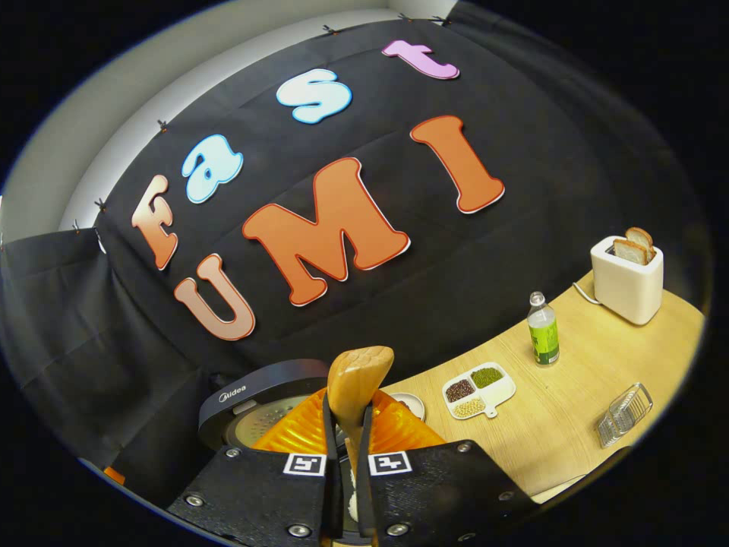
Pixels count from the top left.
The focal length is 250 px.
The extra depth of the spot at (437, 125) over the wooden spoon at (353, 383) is 40.2 centimetres.
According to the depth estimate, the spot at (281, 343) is 70.2 centimetres from the camera.
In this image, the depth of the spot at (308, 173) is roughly 55.4 centimetres.
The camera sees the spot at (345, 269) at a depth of 61.4 centimetres.
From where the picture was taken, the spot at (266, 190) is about 57.0 centimetres away.
